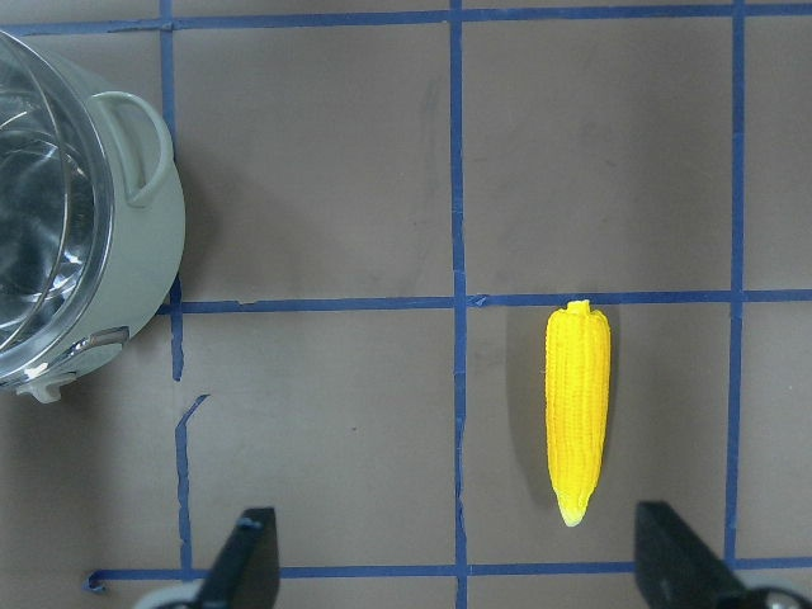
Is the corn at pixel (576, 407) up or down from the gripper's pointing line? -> down
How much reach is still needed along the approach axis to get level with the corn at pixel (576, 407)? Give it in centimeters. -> approx. 30.1 cm
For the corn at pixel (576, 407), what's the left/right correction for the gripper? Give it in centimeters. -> right 11.8 cm
